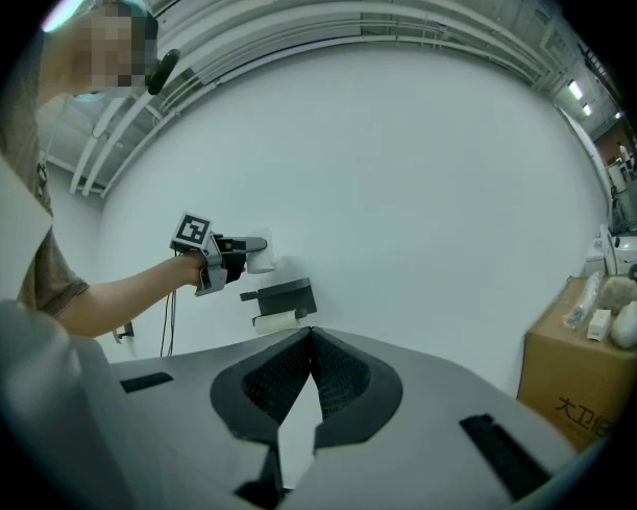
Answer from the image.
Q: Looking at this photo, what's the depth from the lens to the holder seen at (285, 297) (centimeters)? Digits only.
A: 42.7
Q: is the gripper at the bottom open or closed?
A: it looks closed, with the tips of its black fingers meeting.
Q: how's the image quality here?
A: fairly clear and evenly lit, with strong fisheye distortion and dark corners
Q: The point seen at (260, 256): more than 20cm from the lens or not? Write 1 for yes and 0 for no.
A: 1
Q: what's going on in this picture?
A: a person wearing a device with a square black and white marker on their hand is reaching toward a white wall with a dark holder on it, with a cardboard box off to the right.
